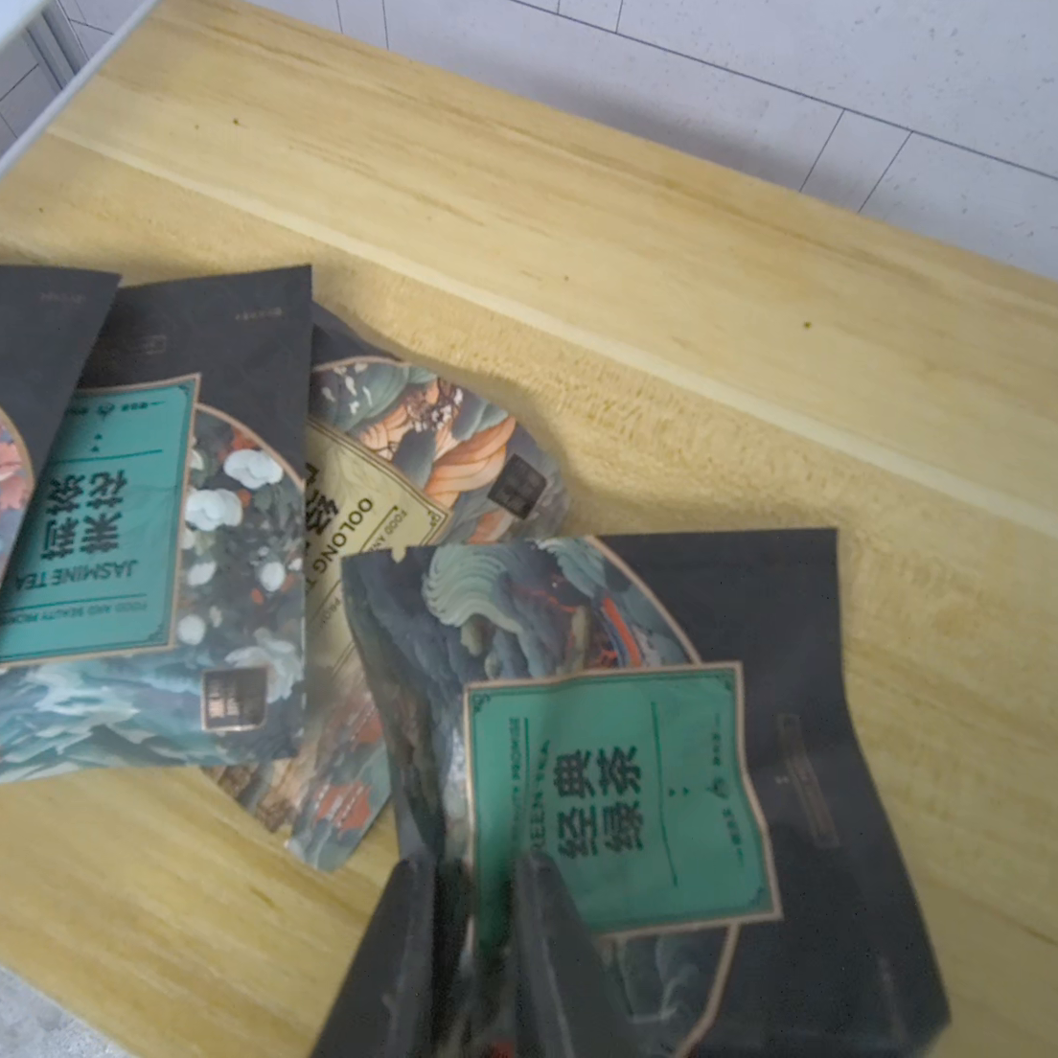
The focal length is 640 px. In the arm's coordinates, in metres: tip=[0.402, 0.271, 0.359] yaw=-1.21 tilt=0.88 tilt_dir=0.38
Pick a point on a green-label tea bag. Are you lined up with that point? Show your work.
Green-label tea bag: pixel (610, 684)
Spot straight below the gripper: (475, 886)
Error right in the image: about 0.022 m
Error up in the image: about 0.027 m
Image right, in the arm's axes = (cos(yaw), sin(yaw)) = (cos(-1.21), sin(-1.21)) = (0.353, -0.936)
Image up, in the arm's axes = (-sin(yaw), cos(yaw)) = (0.936, 0.353)
Move = error right * image right + error up * image up = 0.022 * (0.353, -0.936) + 0.027 * (0.936, 0.353) = (0.033, -0.011) m
New position = tip + move = (0.402, 0.271) + (0.033, -0.011) = (0.435, 0.260) m
Distance to move = sqrt(0.033^2 + (-0.011)^2) = 0.035 m
Lined up (within 0.02 m)? 0.035 >= 0.02, so no
